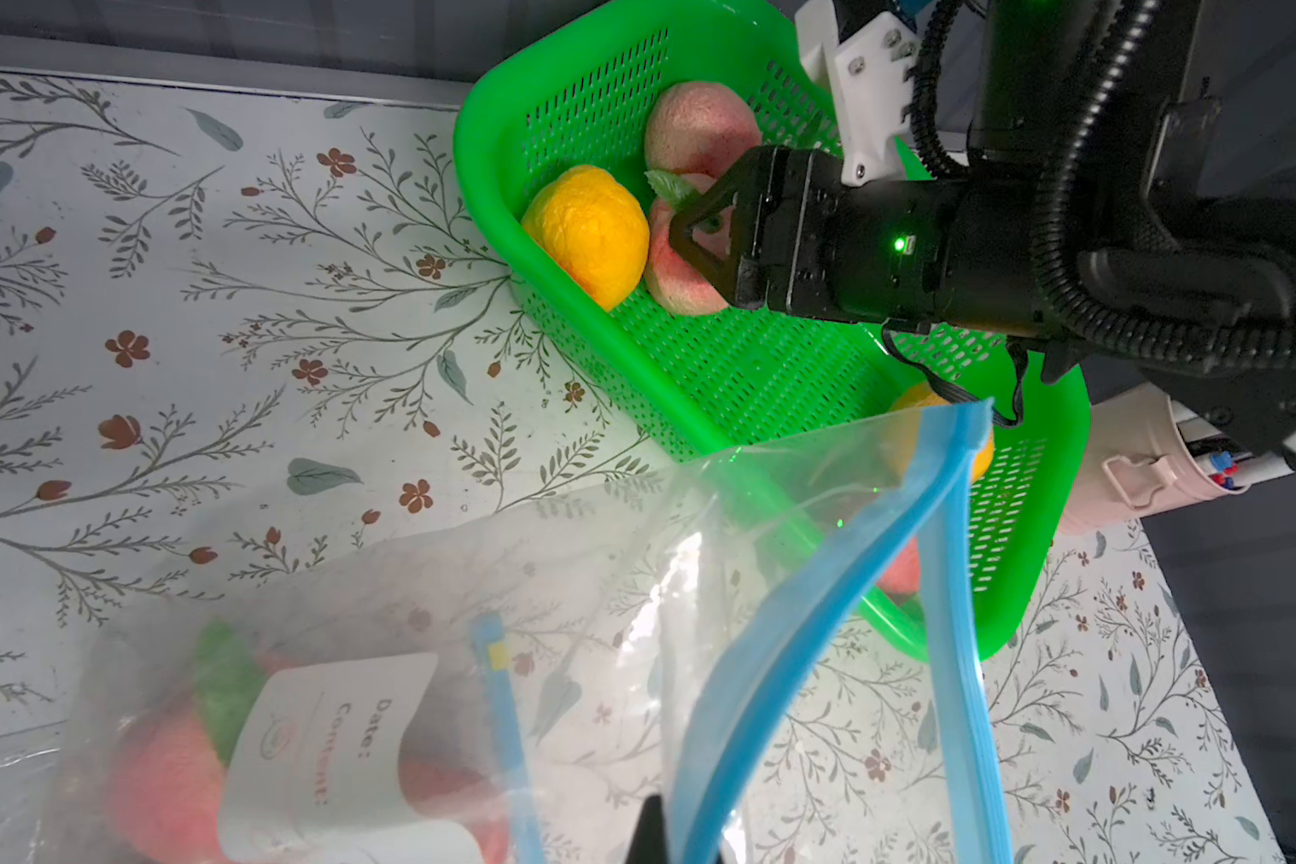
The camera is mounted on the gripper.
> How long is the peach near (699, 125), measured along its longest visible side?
2.8 in.
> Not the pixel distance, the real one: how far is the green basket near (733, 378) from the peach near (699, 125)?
5.6 in.
